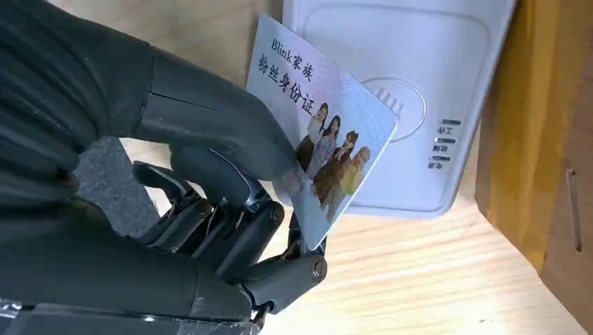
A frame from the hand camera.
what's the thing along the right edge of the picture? it looks like brown cardboard with a strip of tape on it.
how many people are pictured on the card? there are four people on it.
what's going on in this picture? a black robotic hand is holding a printed card over a light wooden surface, with a flat white device and some brown cardboard nearby.
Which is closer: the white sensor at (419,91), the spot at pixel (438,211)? the white sensor at (419,91)
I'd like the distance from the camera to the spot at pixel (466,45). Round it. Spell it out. six inches
